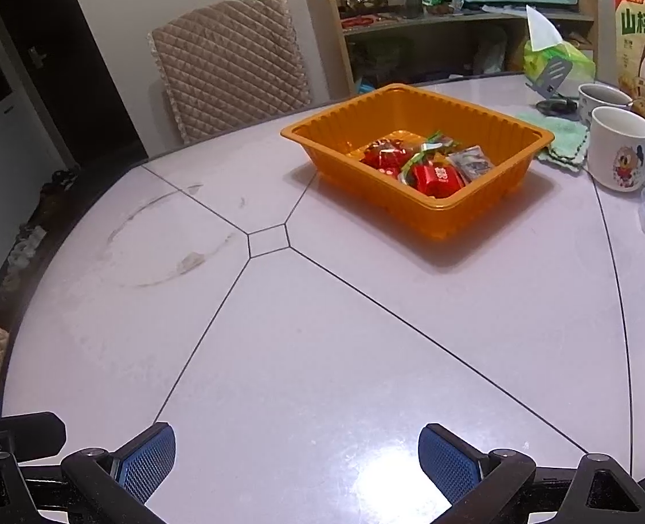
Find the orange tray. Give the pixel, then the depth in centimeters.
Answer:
(488, 118), 49.3 centimeters

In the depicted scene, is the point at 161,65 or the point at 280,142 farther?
the point at 161,65

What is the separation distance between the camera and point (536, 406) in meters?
0.279

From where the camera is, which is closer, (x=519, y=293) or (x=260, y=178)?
(x=519, y=293)

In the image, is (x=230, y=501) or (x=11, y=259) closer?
(x=230, y=501)

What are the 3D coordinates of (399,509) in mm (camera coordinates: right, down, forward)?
(54, 161, 245)

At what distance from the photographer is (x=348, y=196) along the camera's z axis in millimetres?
523

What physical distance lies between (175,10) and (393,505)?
61.30 inches

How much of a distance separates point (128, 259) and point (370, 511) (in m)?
0.436

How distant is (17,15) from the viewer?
2.123 metres

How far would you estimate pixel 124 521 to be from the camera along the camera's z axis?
0.184 feet

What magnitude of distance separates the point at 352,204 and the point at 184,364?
26.5 cm

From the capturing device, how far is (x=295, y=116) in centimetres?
75.2

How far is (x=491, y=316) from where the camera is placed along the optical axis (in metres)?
0.350

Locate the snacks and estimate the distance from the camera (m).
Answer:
[429, 164], 0.507 m

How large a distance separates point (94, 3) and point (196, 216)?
1222 mm

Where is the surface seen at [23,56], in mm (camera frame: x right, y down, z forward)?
(-2135, -1631, 2334)

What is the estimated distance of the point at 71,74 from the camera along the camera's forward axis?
2511 mm

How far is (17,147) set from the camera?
2358mm
